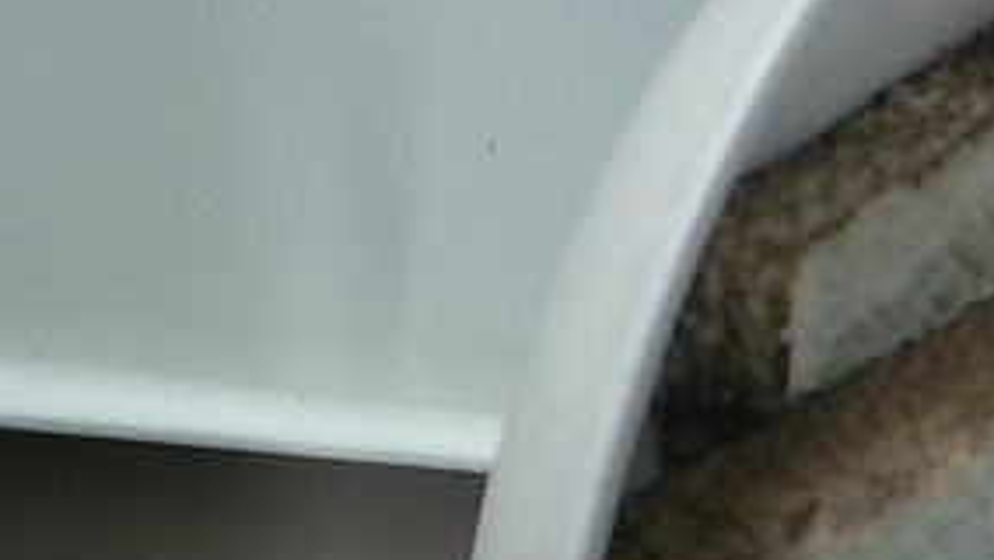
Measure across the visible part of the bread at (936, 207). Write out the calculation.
Actual size ≈ 3.0 cm
Edges: (876, 95), (984, 295)
Size in the image = √((984 − 876)² + (295 − 95)²) = 227 px
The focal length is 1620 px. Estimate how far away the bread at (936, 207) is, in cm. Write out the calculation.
Distance from the camera = focal length × actual size / size in the image = 1620 × 3.0 / 227 = 21.4 cm
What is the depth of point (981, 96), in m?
0.221
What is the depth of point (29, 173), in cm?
27.1
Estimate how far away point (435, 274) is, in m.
0.310
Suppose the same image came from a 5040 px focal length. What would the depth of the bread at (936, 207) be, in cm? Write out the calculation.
Distance from the camera = focal length × actual size / size in the image = 5040 × 3.0 / 227 = 66.6 cm
